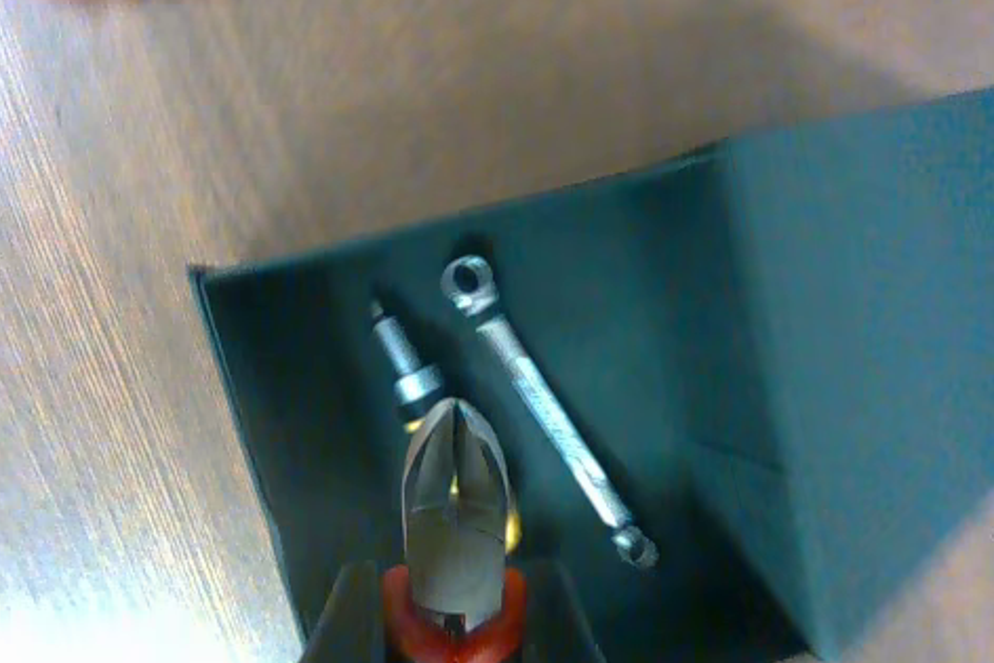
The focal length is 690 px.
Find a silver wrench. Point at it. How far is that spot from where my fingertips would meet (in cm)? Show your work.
Where the fingertips would meet: pixel (451, 598), depth: about 9.5 cm
Silver wrench: pixel (466, 278), depth: about 29.9 cm
Forward = object depth - fingertip depth = 29.9 - 9.5 = 20.4 cm
Right of the fingertips: about 0.6 cm
Down from the fingertips: about -6.5 cm
Straight-line distance = sqrt(forward^2 + right^2 + down^2) = sqrt(20.4^2 + 0.6^2 + (-6.5)^2) = 21.4 cm
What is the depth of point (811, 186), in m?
0.263
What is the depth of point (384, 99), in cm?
29.3
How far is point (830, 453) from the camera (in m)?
0.258
